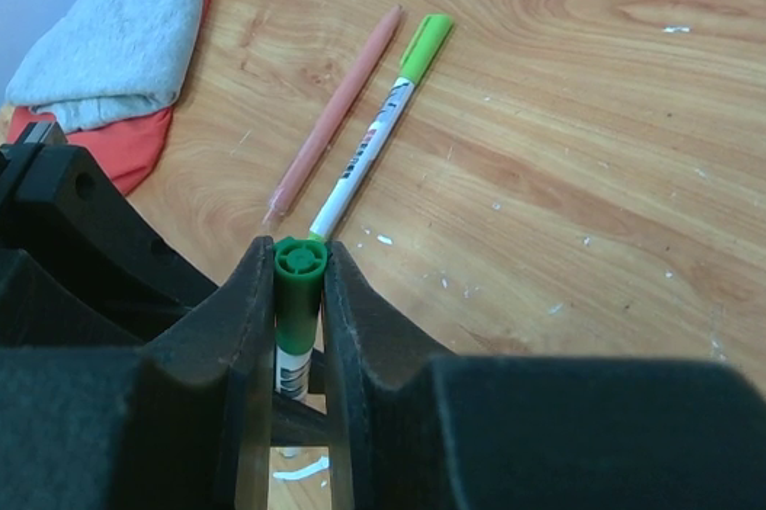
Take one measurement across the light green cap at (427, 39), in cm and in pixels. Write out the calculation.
Actual size ≈ 3.8 cm
Endpoints: (406, 76), (442, 15)
Apparent size = √((442 - 406)² + (76 - 15)²) = 71 px
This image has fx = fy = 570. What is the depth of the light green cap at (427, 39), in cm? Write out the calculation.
Distance = focal length × actual size / apparent size = 570 × 3.8 / 71 = 30.5 cm
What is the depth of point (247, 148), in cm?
35.5
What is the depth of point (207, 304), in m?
0.10
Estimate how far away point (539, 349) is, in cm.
21.0
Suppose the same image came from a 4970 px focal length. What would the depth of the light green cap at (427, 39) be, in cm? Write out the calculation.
Distance = focal length × actual size / apparent size = 4970 × 3.8 / 71 = 266.0 cm
